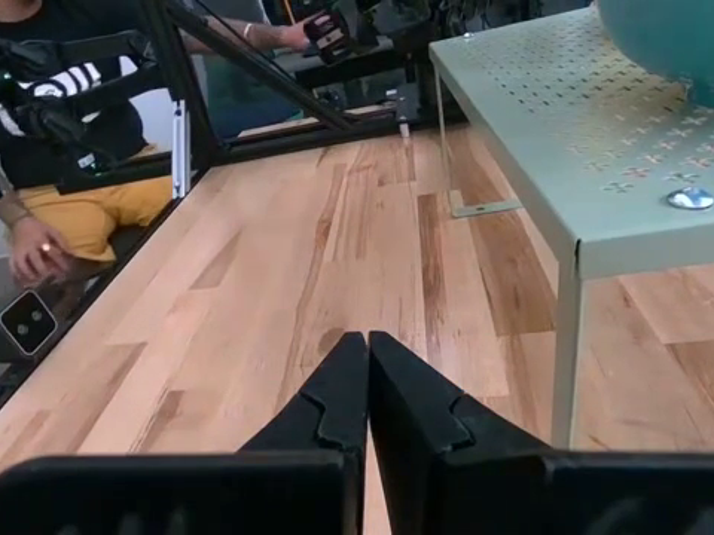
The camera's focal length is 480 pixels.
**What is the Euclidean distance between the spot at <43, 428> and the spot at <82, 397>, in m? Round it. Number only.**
0.03

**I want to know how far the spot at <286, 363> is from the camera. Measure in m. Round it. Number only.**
0.33

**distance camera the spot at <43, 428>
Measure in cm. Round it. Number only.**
31

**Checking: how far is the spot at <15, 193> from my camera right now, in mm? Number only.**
736

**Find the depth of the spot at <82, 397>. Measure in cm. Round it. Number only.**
34

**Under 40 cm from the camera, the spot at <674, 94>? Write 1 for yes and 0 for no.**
1

